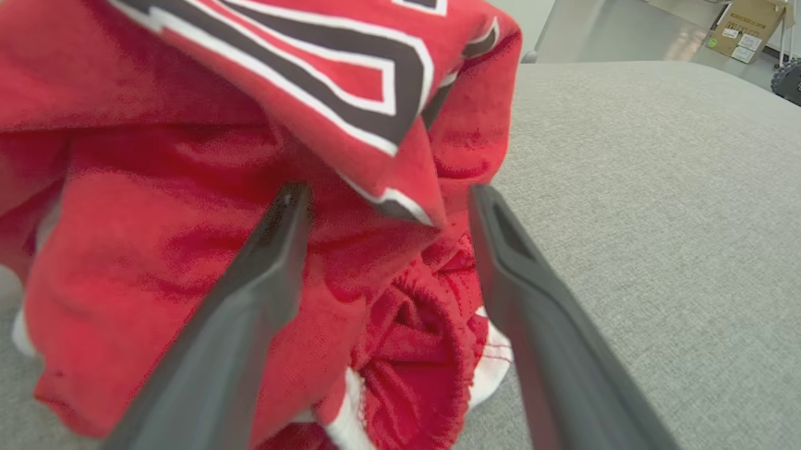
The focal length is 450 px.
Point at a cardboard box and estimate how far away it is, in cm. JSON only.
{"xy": [747, 25], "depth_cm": 242.6}
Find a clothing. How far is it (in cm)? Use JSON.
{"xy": [151, 197], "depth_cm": 9.9}
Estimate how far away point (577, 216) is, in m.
0.289
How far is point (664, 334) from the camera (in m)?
0.225
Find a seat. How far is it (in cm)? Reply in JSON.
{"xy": [704, 242], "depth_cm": 29.8}
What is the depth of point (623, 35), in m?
2.412
